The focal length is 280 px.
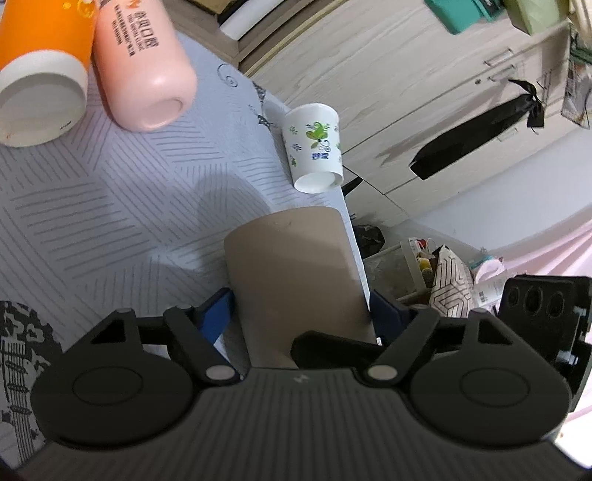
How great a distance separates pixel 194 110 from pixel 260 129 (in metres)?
0.086

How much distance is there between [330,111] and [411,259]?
795mm

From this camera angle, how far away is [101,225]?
0.115 meters

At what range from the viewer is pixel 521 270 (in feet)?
2.897

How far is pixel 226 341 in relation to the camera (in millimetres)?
148

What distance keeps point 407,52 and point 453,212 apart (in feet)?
3.058

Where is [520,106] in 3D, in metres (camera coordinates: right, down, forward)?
(0.591, -0.324, 0.505)

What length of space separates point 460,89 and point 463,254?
0.793 m

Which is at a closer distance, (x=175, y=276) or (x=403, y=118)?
(x=175, y=276)

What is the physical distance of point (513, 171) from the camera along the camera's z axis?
1022mm

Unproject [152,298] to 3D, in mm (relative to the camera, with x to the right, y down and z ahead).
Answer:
(-76, 37, 124)

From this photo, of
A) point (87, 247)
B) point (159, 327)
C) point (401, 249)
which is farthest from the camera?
point (401, 249)

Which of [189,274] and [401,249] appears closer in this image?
[189,274]

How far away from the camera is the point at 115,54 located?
108mm

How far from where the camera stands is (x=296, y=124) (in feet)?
0.887

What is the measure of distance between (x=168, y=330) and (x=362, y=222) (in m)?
1.241

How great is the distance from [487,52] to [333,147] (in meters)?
0.602

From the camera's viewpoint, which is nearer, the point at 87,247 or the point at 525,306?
the point at 87,247

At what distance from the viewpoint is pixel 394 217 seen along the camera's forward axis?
128.9cm

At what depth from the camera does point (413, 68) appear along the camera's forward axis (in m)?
0.527

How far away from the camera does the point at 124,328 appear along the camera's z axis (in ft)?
0.258

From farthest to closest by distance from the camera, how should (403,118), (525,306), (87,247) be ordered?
(403,118)
(525,306)
(87,247)

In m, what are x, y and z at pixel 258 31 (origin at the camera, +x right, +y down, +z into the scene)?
(-0.089, -0.428, 0.486)
